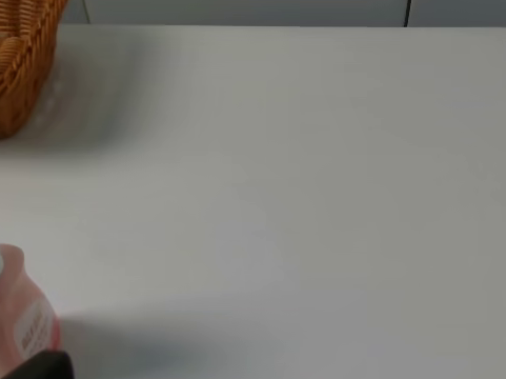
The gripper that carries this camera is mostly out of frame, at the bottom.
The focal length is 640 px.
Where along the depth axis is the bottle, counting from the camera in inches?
Approximately 13.9 in.
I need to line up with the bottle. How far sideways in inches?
I'd say 6.1 in left.
